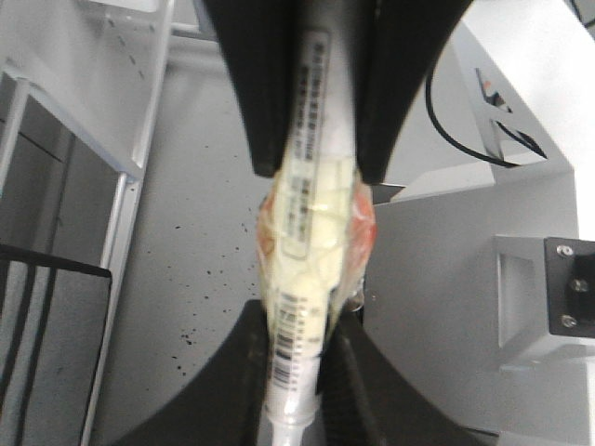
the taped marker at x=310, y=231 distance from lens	90mm
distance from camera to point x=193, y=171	1094mm
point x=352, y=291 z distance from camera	108mm
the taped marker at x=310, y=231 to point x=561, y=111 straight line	426mm
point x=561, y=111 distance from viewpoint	430mm
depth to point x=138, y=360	985mm
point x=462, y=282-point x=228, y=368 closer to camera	point x=228, y=368
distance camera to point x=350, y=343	91mm
